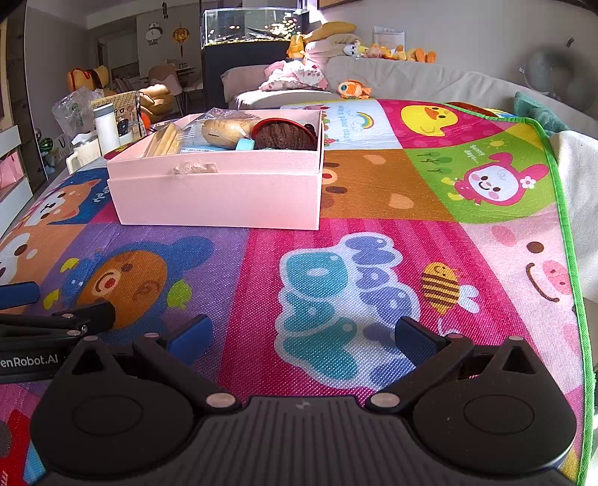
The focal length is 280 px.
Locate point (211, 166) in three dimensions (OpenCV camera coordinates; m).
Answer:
(-0.071, -0.066, 0.200)

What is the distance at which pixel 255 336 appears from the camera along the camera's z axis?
151 mm

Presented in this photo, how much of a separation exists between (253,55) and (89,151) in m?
1.883

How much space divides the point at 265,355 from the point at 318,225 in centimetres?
12.1

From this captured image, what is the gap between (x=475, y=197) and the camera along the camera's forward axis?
0.931 ft

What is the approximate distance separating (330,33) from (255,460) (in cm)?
219.6

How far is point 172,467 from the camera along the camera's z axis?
3.4 centimetres

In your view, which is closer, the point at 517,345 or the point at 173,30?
the point at 517,345

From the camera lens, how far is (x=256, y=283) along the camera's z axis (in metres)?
0.183

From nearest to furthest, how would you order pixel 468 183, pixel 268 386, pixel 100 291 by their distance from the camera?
pixel 268 386 → pixel 100 291 → pixel 468 183

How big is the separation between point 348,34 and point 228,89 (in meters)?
0.980

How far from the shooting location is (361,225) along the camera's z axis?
0.787 feet

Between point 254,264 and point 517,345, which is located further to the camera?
point 254,264

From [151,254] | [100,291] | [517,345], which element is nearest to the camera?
[517,345]

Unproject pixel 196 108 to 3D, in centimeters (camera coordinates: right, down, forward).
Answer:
(-152.3, -205.3, 338.8)

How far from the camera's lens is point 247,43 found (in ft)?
5.962

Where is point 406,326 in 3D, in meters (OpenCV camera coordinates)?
(0.046, 0.032, 0.115)

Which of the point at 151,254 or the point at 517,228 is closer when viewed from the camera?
the point at 151,254

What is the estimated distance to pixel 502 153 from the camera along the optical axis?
307mm

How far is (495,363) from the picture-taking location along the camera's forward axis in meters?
0.063

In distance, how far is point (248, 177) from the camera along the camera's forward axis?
20.3 cm

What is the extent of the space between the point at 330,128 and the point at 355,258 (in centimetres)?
31.6

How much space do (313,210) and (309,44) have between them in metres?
2.176
